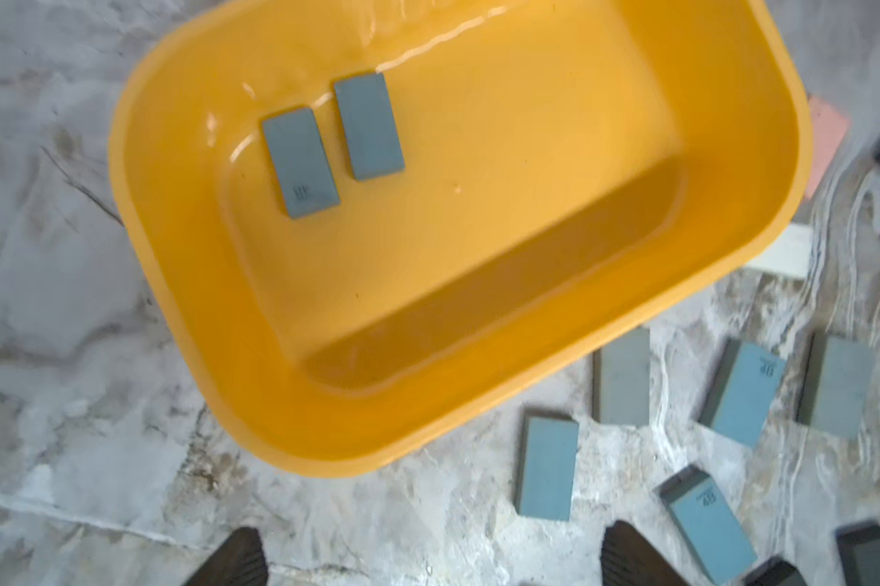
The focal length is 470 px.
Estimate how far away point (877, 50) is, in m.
0.25
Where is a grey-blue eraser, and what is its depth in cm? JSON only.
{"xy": [360, 95], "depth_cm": 22.1}
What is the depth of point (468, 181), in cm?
23.1
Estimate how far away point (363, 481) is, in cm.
22.7
